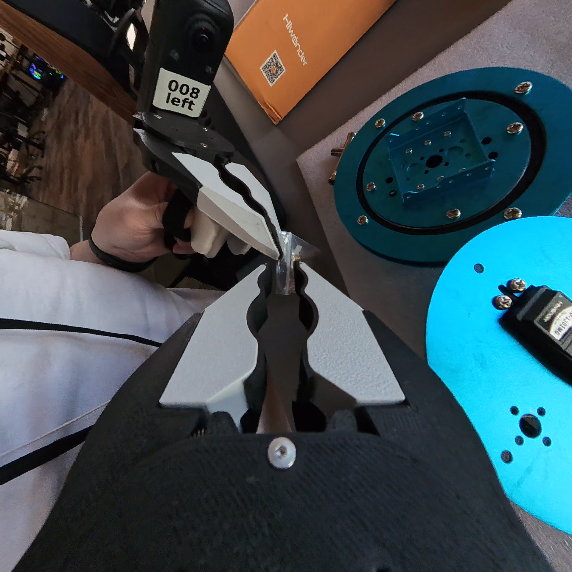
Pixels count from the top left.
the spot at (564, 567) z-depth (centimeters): 10.3
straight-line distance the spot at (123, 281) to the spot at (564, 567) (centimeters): 33.1
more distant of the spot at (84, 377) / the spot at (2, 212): spot at (2, 212)
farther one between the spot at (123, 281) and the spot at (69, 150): spot at (69, 150)
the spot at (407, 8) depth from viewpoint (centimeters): 21.7
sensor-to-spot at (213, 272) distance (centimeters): 25.3
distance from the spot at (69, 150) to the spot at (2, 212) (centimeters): 213.4
